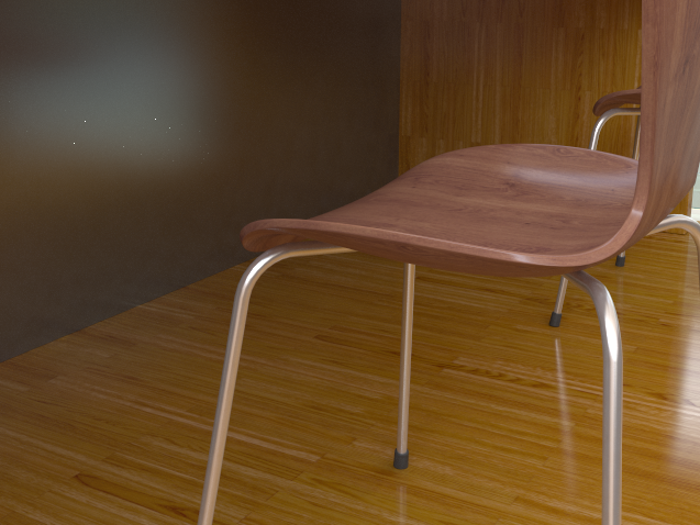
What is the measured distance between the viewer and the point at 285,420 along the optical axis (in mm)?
1294

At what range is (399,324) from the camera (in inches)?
64.8

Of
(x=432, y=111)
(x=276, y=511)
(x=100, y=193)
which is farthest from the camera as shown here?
(x=432, y=111)

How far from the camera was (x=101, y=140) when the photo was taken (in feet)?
5.19

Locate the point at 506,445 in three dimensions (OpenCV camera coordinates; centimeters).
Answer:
(19, 23, 123)

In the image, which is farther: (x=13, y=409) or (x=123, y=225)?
(x=123, y=225)

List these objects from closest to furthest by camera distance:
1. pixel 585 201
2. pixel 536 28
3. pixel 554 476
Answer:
pixel 585 201, pixel 554 476, pixel 536 28

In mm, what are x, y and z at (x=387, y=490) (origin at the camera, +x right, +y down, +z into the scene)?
(42, 258, 1124)

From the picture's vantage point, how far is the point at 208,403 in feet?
4.40

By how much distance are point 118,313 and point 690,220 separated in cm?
109

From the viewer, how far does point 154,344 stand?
1.55 meters

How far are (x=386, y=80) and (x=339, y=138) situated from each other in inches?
10.2

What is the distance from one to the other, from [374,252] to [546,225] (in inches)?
7.8

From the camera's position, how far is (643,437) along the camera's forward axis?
126 cm

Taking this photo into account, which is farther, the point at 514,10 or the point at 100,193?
the point at 514,10

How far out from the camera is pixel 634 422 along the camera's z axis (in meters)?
1.30

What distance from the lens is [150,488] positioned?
112 cm

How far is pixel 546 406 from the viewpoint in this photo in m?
1.34

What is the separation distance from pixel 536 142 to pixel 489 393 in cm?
110

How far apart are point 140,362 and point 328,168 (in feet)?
2.88

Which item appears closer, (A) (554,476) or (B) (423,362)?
(A) (554,476)

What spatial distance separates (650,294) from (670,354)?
296mm

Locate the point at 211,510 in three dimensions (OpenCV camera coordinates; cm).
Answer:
(-11, 20, 81)
